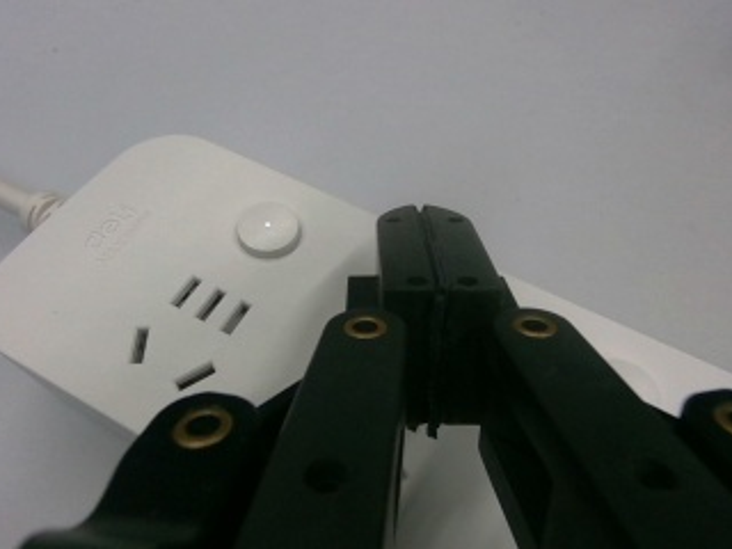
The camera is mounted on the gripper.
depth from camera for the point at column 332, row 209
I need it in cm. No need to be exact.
12 cm.
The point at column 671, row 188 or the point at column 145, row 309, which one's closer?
The point at column 145, row 309.
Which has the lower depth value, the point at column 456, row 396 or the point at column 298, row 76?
The point at column 456, row 396.
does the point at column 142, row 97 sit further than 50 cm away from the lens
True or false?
False.
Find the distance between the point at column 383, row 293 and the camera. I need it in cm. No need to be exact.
8 cm.
